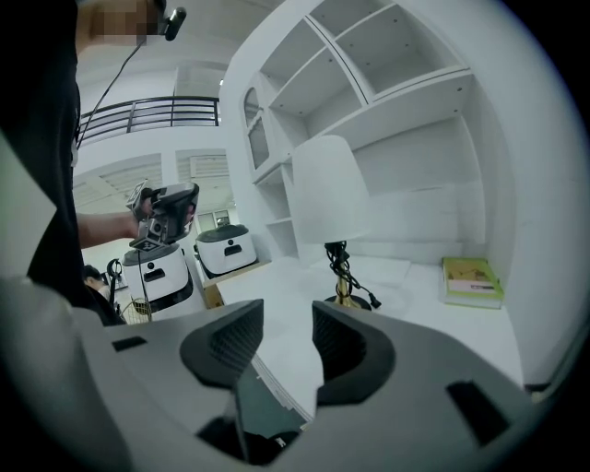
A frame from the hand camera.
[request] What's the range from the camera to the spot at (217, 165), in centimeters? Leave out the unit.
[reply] 264.8
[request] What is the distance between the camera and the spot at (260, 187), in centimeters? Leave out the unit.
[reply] 79.9
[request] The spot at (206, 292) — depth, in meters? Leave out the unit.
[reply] 0.836
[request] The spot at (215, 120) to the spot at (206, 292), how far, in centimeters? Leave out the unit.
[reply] 291.2
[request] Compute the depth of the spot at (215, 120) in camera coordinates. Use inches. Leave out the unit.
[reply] 76.9
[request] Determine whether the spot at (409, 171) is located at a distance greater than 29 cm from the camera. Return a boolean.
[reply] True
